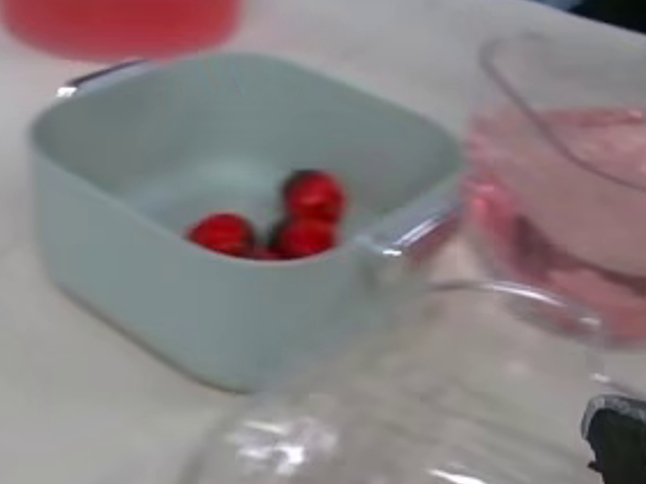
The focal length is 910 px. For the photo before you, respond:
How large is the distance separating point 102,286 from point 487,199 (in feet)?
0.556

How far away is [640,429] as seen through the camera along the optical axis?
0.095 m

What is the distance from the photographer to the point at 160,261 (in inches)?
12.35

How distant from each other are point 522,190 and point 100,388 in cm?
18.8

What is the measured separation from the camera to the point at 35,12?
550 millimetres

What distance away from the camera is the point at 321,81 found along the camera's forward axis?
16.70 inches

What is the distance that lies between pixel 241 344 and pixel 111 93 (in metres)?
0.141

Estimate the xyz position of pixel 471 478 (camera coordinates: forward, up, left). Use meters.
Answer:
(0.311, -0.081, -0.051)

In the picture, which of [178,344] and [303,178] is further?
[303,178]

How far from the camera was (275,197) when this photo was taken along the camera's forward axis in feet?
1.451

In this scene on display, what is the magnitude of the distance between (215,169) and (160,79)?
0.059m

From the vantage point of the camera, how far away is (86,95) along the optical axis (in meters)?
0.385

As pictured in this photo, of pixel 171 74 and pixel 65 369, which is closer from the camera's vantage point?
pixel 65 369

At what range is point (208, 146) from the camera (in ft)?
1.474

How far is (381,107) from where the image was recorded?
41.0 cm

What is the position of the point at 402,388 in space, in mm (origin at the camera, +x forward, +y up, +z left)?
(341, -55, -29)

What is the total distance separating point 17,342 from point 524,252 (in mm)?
208

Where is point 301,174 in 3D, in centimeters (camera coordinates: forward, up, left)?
(42.8, 3.1, 1.1)

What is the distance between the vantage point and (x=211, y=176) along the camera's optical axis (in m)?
0.452

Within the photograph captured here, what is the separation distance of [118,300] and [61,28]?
0.882ft
